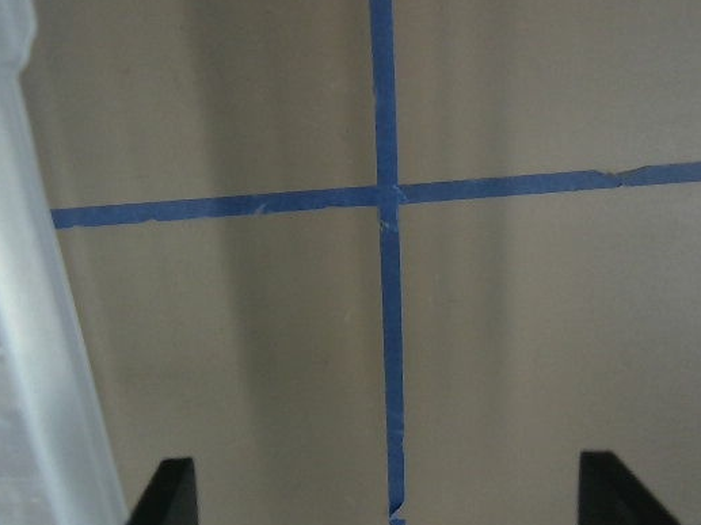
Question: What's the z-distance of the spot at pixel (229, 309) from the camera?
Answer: Maybe 0.325 metres.

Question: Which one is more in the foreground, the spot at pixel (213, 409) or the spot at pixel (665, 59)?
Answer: Looks like the spot at pixel (665, 59).

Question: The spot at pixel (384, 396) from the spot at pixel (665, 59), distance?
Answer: About 0.220 metres, straight-line.

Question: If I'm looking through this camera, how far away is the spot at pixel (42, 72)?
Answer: Somewhere near 0.273 metres.

